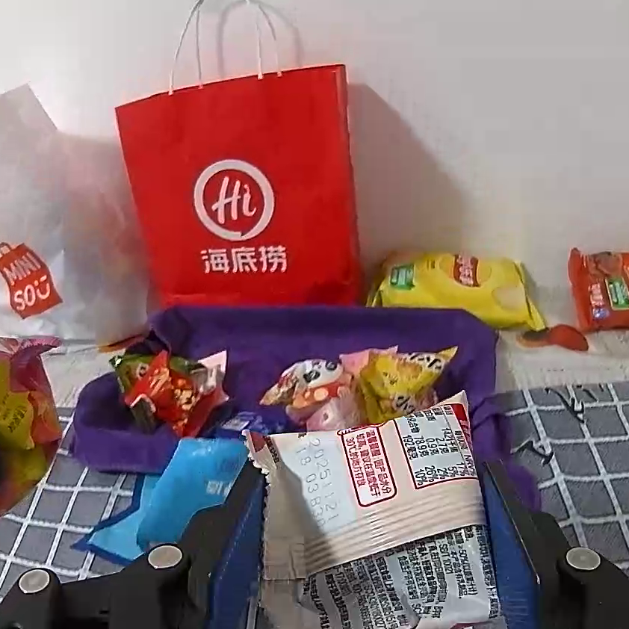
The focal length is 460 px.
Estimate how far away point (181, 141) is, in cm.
37.8
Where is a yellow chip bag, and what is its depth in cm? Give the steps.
Pixel: (483, 286)
Edge pixels: (382, 271), (529, 299)
Span in the image = √((529 − 382)² + (299 − 271)²) = 150 px
Actual span ≈ 16.6 cm
Depth = focal length × actual span / span in the image = 460 × 16.6 / 150 = 50.9 cm
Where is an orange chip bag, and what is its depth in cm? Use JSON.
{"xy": [620, 290], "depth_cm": 48.1}
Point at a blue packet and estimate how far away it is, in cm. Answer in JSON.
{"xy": [201, 471], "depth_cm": 26.1}
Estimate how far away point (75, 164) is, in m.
0.403
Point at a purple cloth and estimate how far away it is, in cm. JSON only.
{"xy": [263, 340], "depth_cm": 47.4}
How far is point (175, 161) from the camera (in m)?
0.391
